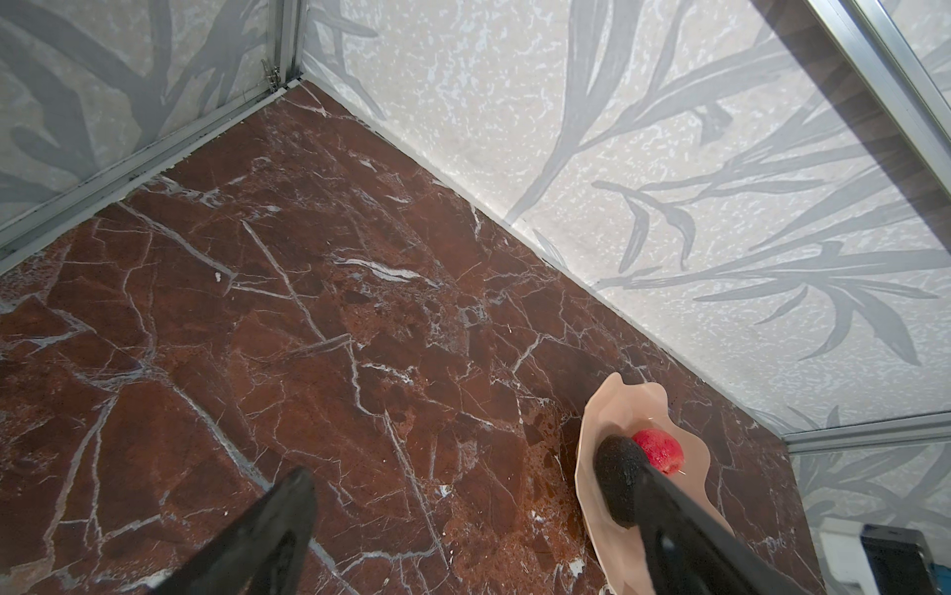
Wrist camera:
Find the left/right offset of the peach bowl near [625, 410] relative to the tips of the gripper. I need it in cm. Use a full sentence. Lining my fingers up with the peach bowl near [625, 410] takes a sideways move of 20.8 centimeters to the right.
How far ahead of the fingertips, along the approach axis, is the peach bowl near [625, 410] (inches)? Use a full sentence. Along where the gripper points, the separation between its tips and the peach bowl near [625, 410] is 10.9 inches.
